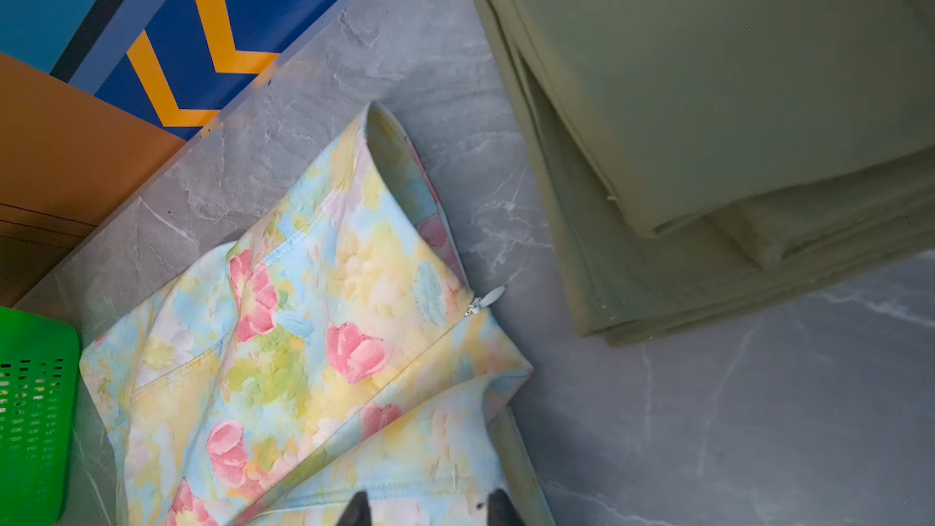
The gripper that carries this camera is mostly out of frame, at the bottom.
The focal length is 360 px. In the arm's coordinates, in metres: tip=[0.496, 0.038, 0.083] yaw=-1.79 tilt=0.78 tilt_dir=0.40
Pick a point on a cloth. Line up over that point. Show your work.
Cloth: pixel (308, 375)
Spot straight below the gripper: (466, 479)
Gap right in the picture ~ -0.102 m
Gap up in the picture ~ 0.029 m
Picture right, in the arm's axes = (cos(yaw), sin(yaw)) = (cos(-1.79), sin(-1.79)) = (-0.217, -0.976)
Picture up, in the arm's axes = (-sin(yaw), cos(yaw)) = (0.976, -0.217)
Move = gap right * picture right + gap up * picture up = -0.102 * (-0.217, -0.976) + 0.029 * (0.976, -0.217) = (0.050, 0.093) m
New position = tip + move = (0.496, 0.038) + (0.050, 0.093) = (0.546, 0.131) m
Length of the move = sqrt(0.050**2 + 0.093**2) = 0.106 m
Lined up already (within 0.02 m)? 0.106 >= 0.02, so no
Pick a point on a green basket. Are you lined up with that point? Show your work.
Green basket: pixel (16, 352)
Spot straight below the gripper: (466, 479)
Gap right in the picture ~ -0.439 m
Gap up in the picture ~ 0.042 m
Picture right, in the arm's axes = (cos(yaw), sin(yaw)) = (cos(-1.79), sin(-1.79)) = (-0.217, -0.976)
Picture up, in the arm's axes = (-sin(yaw), cos(yaw)) = (0.976, -0.217)
Move = gap right * picture right + gap up * picture up = -0.439 * (-0.217, -0.976) + 0.042 * (0.976, -0.217) = (0.136, 0.419) m
New position = tip + move = (0.496, 0.038) + (0.136, 0.419) = (0.632, 0.457) m
Length of the move = sqrt(0.136**2 + 0.419**2) = 0.441 m
Lined up (within 0.02 m)? 0.441 >= 0.02, so no
